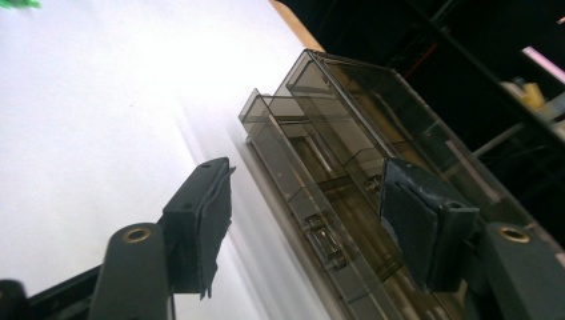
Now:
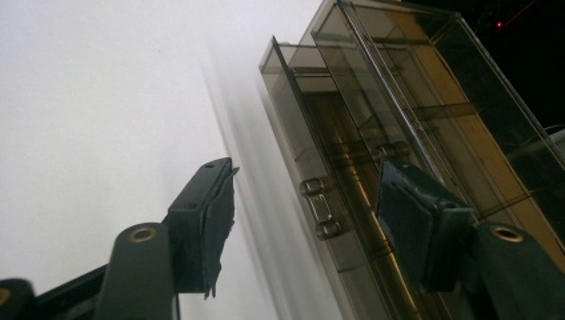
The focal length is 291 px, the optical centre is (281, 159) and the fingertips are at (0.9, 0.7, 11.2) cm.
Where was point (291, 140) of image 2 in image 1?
[280, 183]
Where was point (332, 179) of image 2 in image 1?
[333, 210]
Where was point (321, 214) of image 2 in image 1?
[327, 247]
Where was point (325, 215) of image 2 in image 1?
[330, 248]
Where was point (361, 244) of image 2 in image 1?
[369, 269]
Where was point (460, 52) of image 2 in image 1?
[400, 101]
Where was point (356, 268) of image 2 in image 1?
[364, 297]
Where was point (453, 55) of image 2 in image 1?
[395, 103]
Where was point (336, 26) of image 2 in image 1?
[308, 79]
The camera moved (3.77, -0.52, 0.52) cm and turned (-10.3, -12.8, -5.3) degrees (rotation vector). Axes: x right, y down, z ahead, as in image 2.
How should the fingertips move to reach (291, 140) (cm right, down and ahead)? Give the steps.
In image 1: (280, 183)
Lens distortion: small
With the camera's turn undone = (280, 183) rotated by (10.3, 12.8, 5.3) degrees = (346, 133)
Disparity in x = 346 - 291 = 55 px
Pixels from centre = 346 - 281 = 65 px
Depth = (focal length · move right - pixels from centre · move ahead) / disparity = (291 · 3.77 - 65 · 0.52) / 55 = (1097.07 - 33.8) / 55 = 1063.27 / 55 = 19.3 cm
Right of the camera = (x - centre x) · depth / focal length = (291 - 281) · 19.3 / 291 = 0.7 cm
Down from the camera = (y - centre y) · depth / focal length = (140 - 159) · 19.3 / 291 = -1.3 cm
Offset = (right, down, depth) - fingertips = (0.7, -1.3, 19.3) - (0.9, 0.7, 11.2) = (-0.2, -2.0, 8.1) cm
Would closing now pinch that exact spot? no
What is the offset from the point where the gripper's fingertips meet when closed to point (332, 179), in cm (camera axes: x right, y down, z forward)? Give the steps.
In image 1: (333, 210)
Lens distortion: small
With the camera's turn undone = (333, 210) rotated by (10.3, 12.8, 5.3) degrees = (400, 167)
Disparity in x = 400 - 332 = 68 px
Pixels from centre = 400 - 281 = 119 px
Depth = (focal length · move right - pixels from centre · move ahead) / disparity = (291 · 3.77 - 119 · 0.52) / 68 = (1097.07 - 61.88) / 68 = 1035.19 / 68 = 15.2 cm
Right of the camera = (x - centre x) · depth / focal length = (332 - 281) · 15.2 / 291 = 2.7 cm
Down from the camera = (y - centre y) · depth / focal length = (179 - 159) · 15.2 / 291 = 1.0 cm
Offset = (right, down, depth) - fingertips = (2.7, 1.0, 15.2) - (0.9, 0.7, 11.2) = (1.8, 0.3, 4.0) cm
Would closing now pinch that exact spot? no
